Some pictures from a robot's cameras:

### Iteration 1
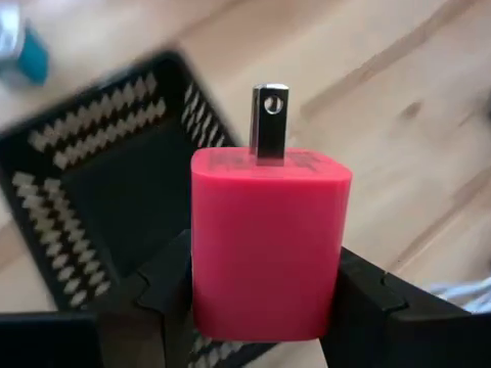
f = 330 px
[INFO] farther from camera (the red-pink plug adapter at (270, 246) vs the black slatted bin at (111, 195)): the black slatted bin
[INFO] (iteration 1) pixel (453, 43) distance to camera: 12.7 inches
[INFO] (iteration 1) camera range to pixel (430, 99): 11.8 inches

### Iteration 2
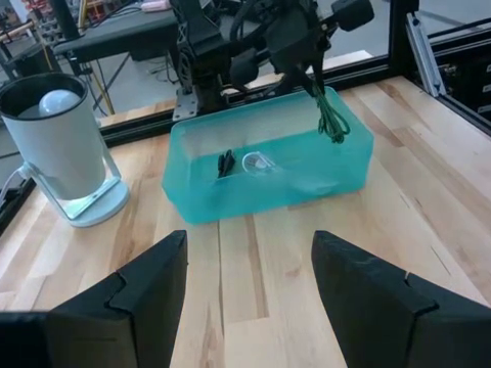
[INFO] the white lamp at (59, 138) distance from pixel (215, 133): 10.7 inches
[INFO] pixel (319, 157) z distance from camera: 18.8 inches
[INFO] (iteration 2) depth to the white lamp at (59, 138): 18.3 inches
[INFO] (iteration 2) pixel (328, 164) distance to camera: 19.0 inches

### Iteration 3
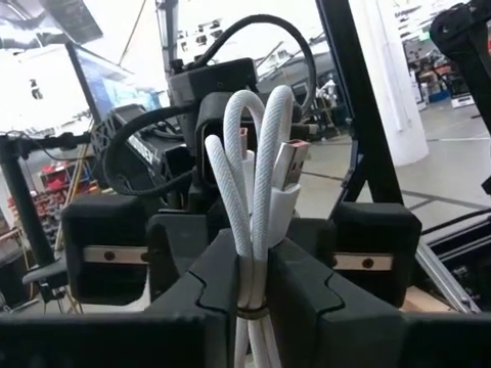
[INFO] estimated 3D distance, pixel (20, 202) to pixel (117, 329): 43.9 inches
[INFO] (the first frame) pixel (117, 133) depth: 9.7 inches
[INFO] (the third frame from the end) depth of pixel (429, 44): 12.5 inches
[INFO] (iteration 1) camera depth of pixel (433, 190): 10.8 inches
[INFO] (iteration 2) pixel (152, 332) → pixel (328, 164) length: 17.4 inches
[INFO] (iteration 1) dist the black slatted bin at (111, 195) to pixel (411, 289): 8.8 inches
